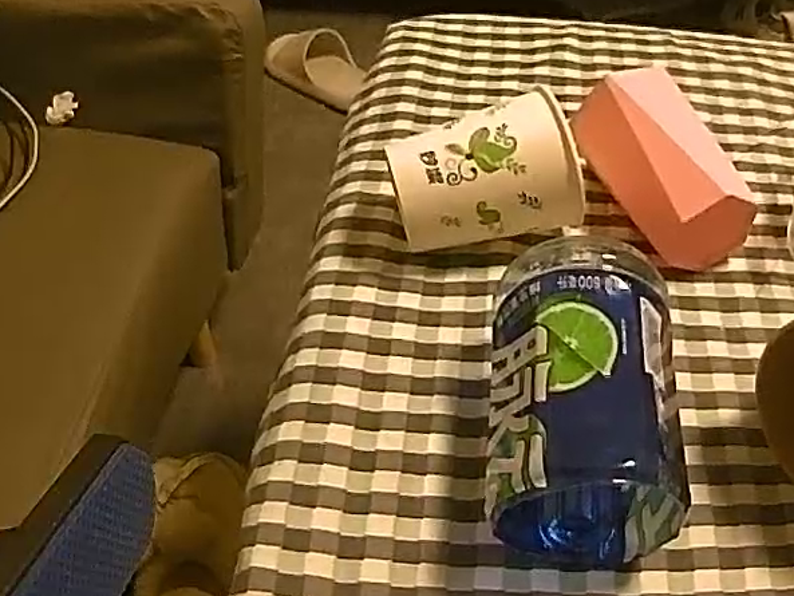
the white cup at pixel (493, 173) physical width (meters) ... 0.057
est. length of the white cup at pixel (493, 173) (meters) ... 0.083
